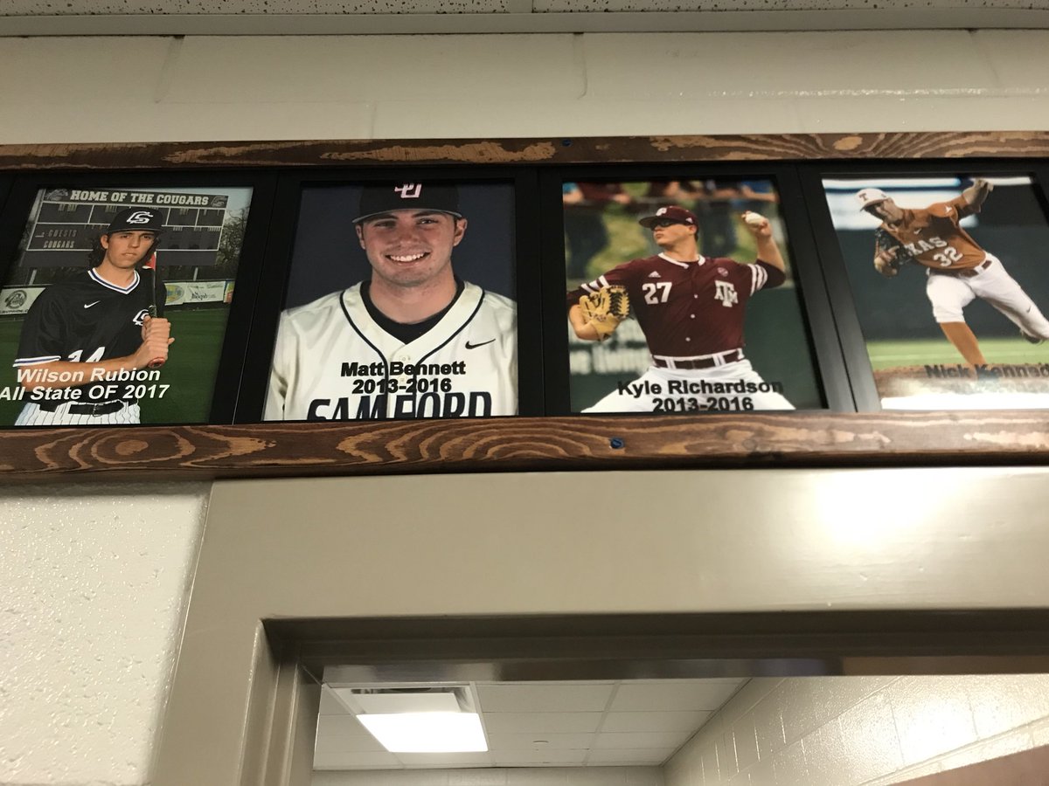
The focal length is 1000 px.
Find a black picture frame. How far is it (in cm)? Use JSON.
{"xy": [397, 174], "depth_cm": 91.9}
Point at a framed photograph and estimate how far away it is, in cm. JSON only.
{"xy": [684, 295], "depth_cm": 84.6}
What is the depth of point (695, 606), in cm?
70.5
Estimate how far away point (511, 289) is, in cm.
85.2
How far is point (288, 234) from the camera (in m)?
0.878
